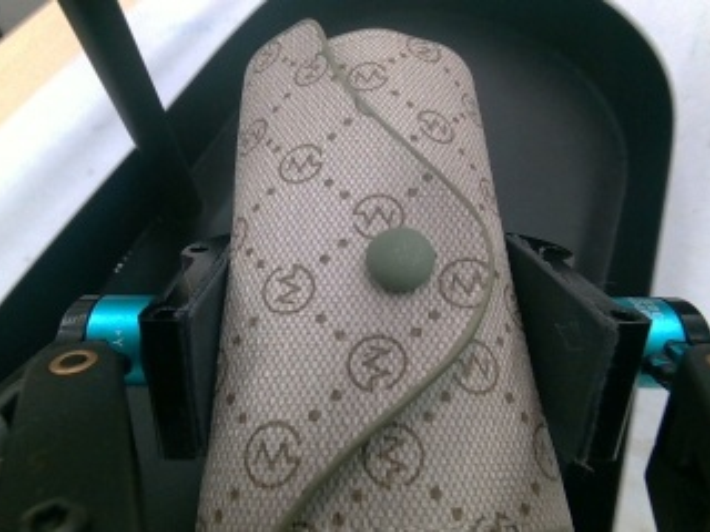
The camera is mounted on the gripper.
Between the beige monogram pouch at (356, 366) and the tray at (569, 142), the lens is nearest to the beige monogram pouch.
Measured from the camera, point (80, 131) is 7.6 inches away.
From the look of it, point (518, 116) is 7.7 inches from the camera.
